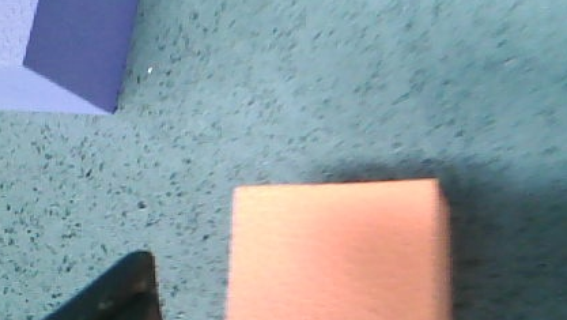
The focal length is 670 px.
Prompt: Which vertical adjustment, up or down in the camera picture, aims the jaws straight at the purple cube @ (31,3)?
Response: Up

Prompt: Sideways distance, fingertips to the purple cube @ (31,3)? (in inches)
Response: 4.5 inches left

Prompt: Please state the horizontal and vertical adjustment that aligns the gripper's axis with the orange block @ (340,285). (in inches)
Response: 0.4 inches left, 1.5 inches down

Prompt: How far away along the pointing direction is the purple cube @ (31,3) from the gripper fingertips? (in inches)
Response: Approximately 5.0 inches

